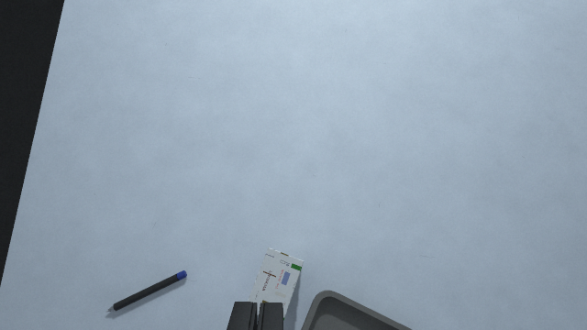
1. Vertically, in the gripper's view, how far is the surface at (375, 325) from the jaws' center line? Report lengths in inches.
down 9.4
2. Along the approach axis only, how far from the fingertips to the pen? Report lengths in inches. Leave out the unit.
8.9
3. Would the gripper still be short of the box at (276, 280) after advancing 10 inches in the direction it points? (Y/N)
N
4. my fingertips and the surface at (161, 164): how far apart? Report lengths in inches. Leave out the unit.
16.1
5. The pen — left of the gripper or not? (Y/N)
Y
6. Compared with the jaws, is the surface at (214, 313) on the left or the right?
left
